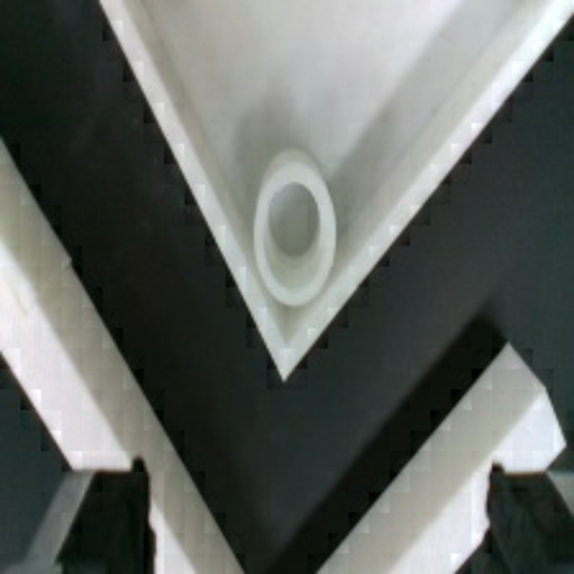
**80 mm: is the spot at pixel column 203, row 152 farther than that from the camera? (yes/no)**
yes

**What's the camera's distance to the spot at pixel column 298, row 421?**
around 205 mm

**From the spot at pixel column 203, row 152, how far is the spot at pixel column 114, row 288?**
around 61 mm

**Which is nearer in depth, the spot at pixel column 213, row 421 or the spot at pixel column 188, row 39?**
the spot at pixel column 188, row 39

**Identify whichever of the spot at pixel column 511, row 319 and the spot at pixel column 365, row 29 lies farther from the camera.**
the spot at pixel column 511, row 319

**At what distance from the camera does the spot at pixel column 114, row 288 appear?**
around 190 mm

